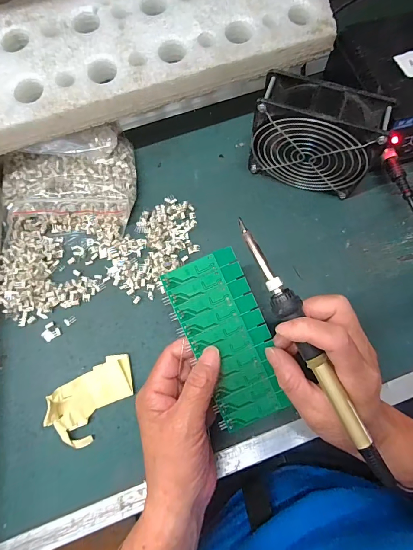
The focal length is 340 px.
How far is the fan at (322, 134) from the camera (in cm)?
34.5
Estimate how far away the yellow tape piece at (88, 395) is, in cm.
31.6
